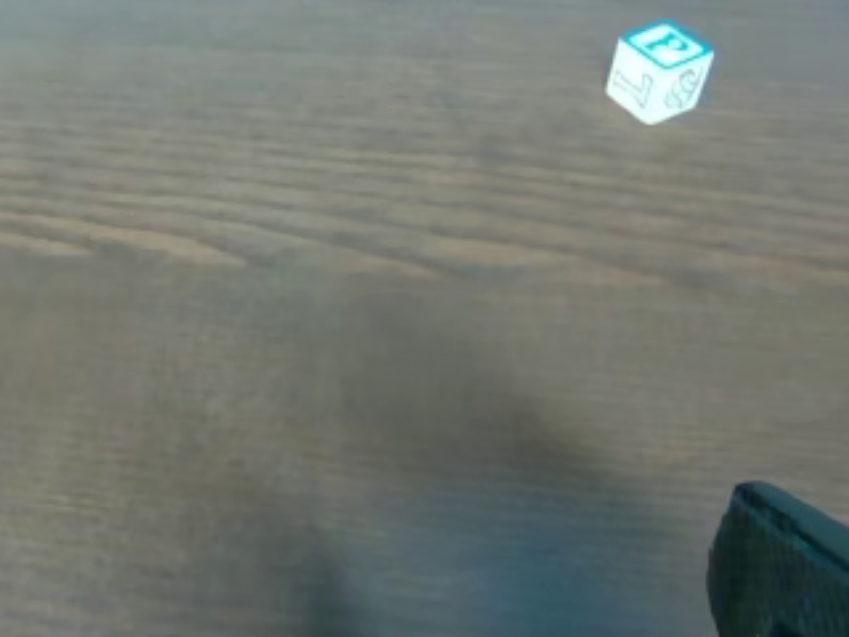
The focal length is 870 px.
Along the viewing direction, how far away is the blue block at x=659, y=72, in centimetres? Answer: Roughly 36.6 centimetres
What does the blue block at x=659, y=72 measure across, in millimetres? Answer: Roughly 43 millimetres
